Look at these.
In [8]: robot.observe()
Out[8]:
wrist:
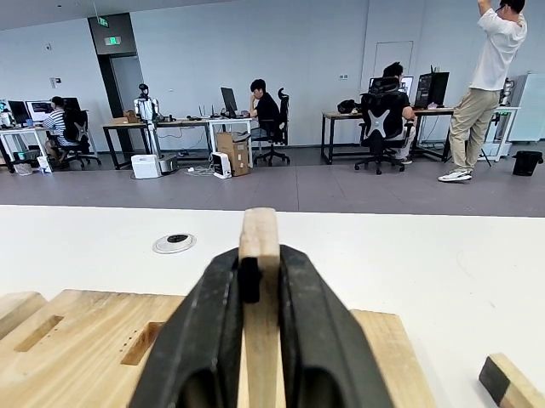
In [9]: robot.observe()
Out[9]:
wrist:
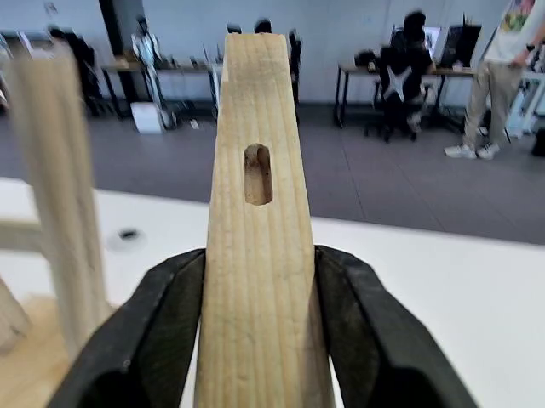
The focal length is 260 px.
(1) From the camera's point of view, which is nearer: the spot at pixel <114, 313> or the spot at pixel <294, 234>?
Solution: The spot at pixel <114, 313> is nearer the lens.
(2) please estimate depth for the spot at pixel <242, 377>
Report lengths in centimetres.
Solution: About 7.6 cm from the camera.
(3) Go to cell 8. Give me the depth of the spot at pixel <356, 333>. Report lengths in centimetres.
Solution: Approximately 6.1 cm.
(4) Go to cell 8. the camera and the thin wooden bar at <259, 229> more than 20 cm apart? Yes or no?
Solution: no
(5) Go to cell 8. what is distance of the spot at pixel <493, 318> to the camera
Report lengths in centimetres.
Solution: Estimated at 23.6 cm.
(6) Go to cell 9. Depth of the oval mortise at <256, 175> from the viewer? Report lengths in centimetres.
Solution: Roughly 11.6 cm.
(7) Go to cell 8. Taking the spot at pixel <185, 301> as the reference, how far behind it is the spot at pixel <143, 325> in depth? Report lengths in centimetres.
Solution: 12.0 cm more distance.
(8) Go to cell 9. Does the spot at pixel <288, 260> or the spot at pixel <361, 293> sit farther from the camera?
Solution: The spot at pixel <288, 260>, by depth.
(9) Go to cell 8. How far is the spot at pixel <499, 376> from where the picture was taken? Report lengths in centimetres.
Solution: About 16.4 cm.
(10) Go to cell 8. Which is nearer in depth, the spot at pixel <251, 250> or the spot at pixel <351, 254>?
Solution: It's the spot at pixel <251, 250>.
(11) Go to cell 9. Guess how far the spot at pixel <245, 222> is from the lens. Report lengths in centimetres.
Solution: It's roughly 9.9 cm from the lens.
